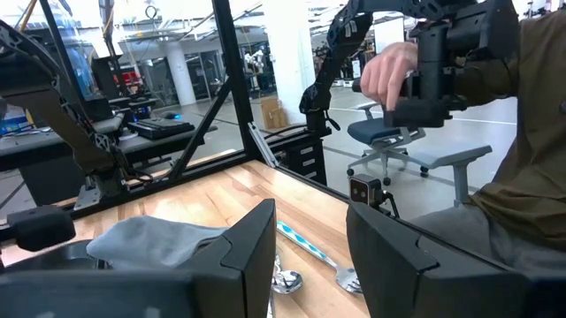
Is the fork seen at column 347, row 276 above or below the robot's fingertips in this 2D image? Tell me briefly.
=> In the 2D image, the fork seen at column 347, row 276 is below the robot's fingertips.
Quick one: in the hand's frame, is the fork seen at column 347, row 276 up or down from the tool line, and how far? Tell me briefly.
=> Shift 18.5 centimetres down.
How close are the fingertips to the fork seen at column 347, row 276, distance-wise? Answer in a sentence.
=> Measured at the fingertips, my distance to the fork seen at column 347, row 276 is 25.9 centimetres.
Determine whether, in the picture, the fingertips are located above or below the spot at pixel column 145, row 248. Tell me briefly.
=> In the picture, the fingertips are above the spot at pixel column 145, row 248.
